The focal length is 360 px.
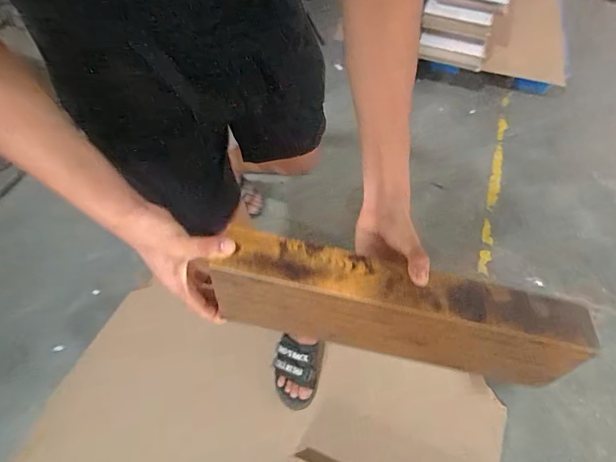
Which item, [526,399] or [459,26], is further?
[459,26]

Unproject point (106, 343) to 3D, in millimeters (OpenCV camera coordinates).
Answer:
(-598, 340, 1153)

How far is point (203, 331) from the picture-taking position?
1334 millimetres

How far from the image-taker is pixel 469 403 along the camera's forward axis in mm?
988

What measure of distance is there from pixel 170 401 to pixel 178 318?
266 mm

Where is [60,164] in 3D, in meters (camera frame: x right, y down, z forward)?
(-0.256, -0.069, 0.405)

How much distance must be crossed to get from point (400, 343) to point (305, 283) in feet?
0.538

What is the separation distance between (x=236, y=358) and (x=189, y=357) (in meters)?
0.172

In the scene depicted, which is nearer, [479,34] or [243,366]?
[243,366]

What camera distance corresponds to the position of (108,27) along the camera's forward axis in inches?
18.23

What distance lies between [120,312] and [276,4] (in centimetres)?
104.0

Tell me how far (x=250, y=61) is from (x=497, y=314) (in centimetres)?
52.2

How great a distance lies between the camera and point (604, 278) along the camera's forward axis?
1363mm

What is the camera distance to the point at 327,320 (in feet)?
1.472

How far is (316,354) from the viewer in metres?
1.012

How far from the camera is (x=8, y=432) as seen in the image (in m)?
1.346

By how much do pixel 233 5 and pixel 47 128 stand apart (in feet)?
1.034

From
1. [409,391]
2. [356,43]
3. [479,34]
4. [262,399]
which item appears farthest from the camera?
[479,34]

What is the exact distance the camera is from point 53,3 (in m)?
0.429

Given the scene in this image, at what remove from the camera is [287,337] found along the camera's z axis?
1032 millimetres

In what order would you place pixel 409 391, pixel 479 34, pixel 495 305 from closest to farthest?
pixel 495 305 < pixel 409 391 < pixel 479 34

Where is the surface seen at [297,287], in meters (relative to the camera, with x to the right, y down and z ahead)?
(-0.009, 0.062, 0.399)

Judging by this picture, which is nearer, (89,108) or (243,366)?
(89,108)
